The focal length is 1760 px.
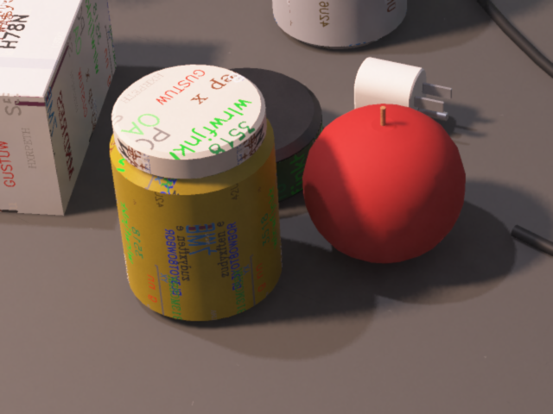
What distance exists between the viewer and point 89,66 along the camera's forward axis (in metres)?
0.95

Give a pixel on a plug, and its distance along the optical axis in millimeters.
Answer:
(398,87), 932 millimeters

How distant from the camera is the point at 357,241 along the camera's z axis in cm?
84.2

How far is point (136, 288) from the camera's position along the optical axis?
853mm

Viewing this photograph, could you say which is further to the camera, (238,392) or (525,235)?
(525,235)

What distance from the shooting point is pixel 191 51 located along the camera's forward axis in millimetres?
1024

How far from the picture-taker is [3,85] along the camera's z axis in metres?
0.87

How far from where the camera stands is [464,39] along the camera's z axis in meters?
1.02

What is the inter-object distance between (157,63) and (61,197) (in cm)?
13.8

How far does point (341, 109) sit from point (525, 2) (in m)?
0.15

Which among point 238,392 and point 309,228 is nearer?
point 238,392

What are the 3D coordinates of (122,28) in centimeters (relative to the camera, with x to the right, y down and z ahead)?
(-9.1, -10.6, 104.5)

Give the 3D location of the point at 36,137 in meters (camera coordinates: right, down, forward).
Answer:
(-0.120, -0.035, 0.884)

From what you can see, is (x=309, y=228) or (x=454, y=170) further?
(x=309, y=228)

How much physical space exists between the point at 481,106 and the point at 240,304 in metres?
0.21

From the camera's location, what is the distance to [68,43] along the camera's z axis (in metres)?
0.91

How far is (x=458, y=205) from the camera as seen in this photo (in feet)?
2.80

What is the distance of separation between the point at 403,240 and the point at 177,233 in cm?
11.0
